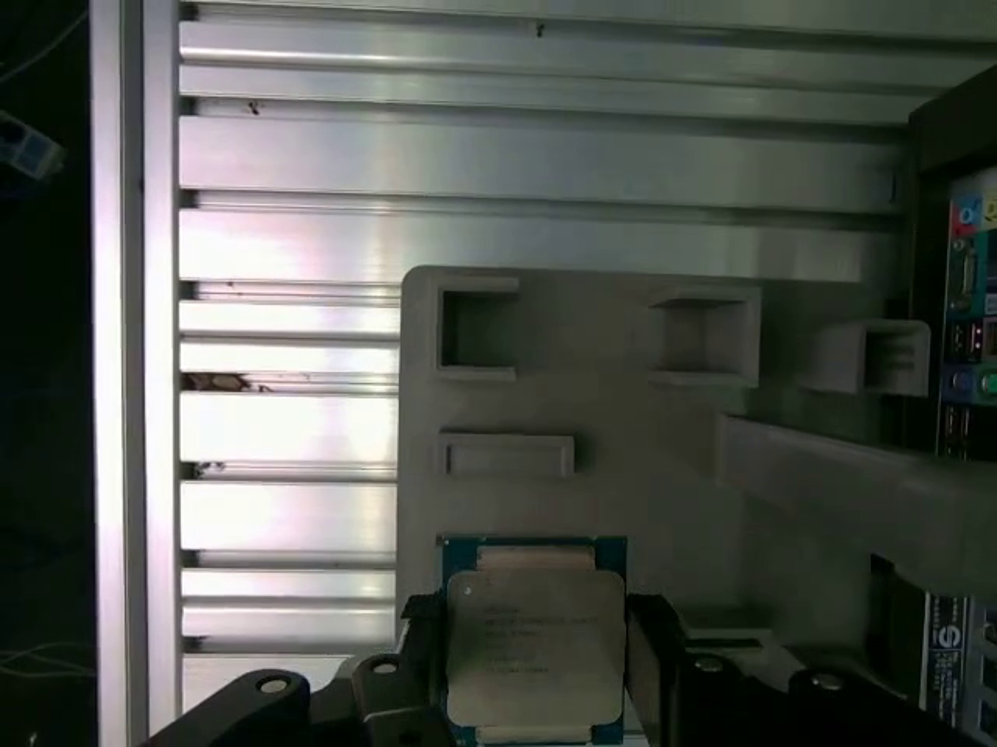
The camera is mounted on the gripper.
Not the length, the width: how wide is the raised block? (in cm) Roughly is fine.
around 2cm
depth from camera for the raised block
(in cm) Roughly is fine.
around 26cm
